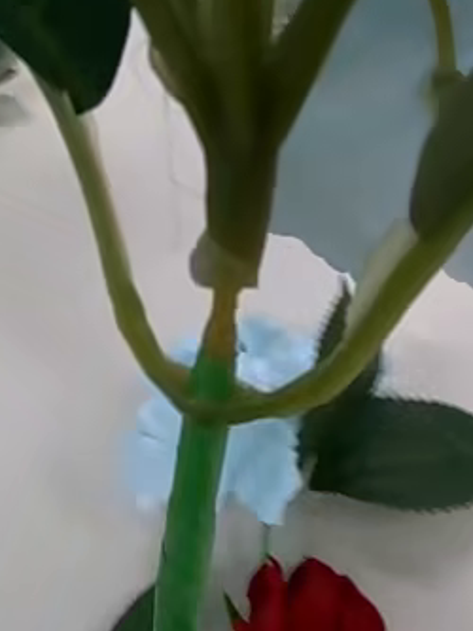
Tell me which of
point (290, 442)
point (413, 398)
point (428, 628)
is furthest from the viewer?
point (413, 398)

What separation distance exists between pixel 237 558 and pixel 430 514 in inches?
4.24

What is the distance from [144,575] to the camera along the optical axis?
0.425 metres

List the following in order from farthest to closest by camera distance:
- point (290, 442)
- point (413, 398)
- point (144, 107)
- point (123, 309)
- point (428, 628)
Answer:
point (144, 107) > point (123, 309) > point (413, 398) > point (428, 628) > point (290, 442)

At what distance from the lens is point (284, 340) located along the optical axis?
405mm

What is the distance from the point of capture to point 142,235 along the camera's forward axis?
1.770 ft

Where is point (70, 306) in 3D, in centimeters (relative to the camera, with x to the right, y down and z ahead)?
(-11.8, -0.7, 52.3)

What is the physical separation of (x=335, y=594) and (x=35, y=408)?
0.782 feet

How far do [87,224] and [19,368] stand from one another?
0.122 m

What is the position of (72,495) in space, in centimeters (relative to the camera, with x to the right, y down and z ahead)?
(-10.2, 11.2, 45.7)

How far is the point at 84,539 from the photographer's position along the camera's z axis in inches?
17.42

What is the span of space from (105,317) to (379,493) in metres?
0.220

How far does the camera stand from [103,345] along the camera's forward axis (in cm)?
50.3

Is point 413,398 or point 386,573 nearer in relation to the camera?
point 386,573

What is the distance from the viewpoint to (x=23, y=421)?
487 millimetres

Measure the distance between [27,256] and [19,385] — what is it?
0.106m

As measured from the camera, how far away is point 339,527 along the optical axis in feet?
1.372

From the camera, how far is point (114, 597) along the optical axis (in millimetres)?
423

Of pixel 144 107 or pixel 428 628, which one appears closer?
pixel 428 628

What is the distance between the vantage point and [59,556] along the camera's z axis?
1.445 feet

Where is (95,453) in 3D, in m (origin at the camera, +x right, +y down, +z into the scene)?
(-0.090, 0.088, 0.466)

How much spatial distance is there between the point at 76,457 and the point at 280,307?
16.3 cm

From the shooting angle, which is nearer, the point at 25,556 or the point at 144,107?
the point at 25,556
